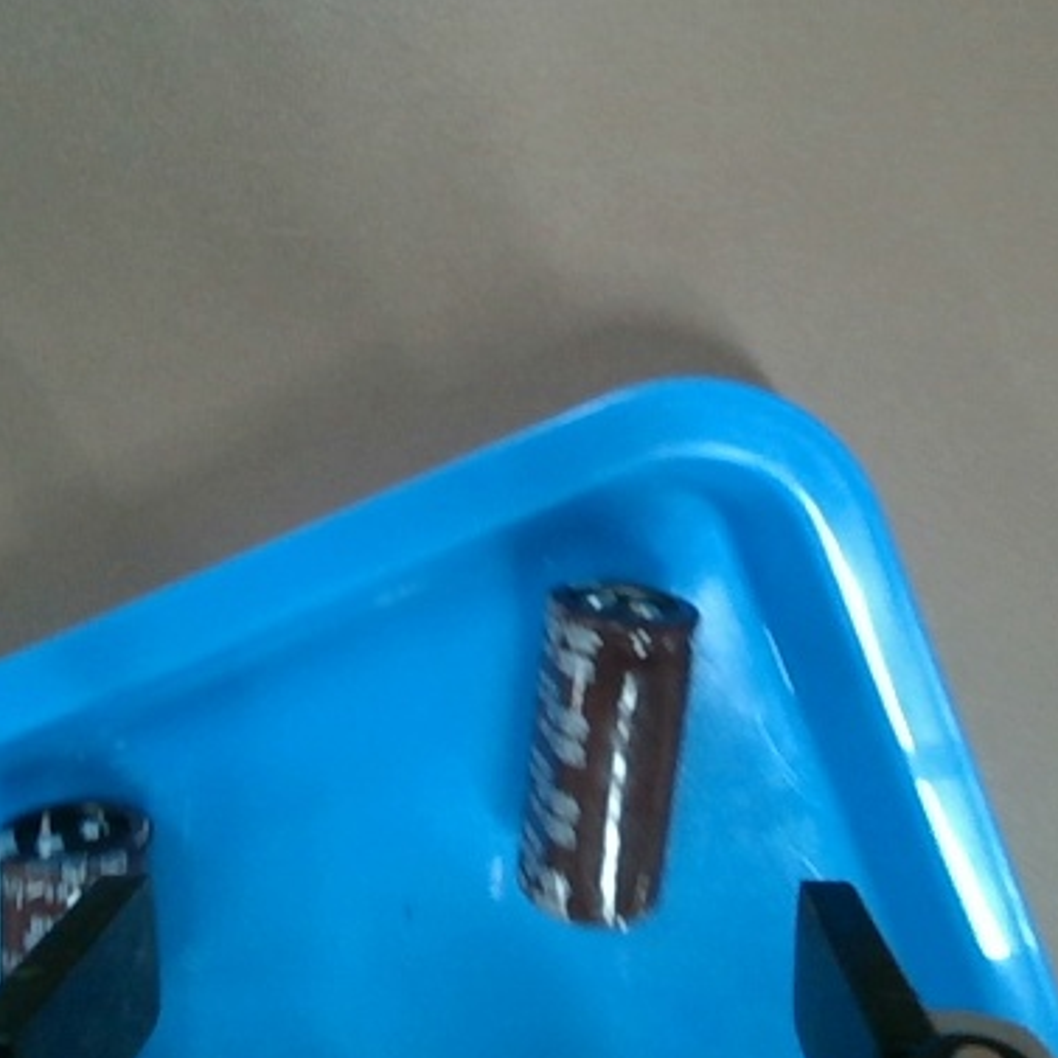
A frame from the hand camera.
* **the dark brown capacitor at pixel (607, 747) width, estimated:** 27 mm
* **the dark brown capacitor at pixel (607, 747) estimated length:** 63 mm
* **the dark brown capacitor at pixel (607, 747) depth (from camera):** 194 mm
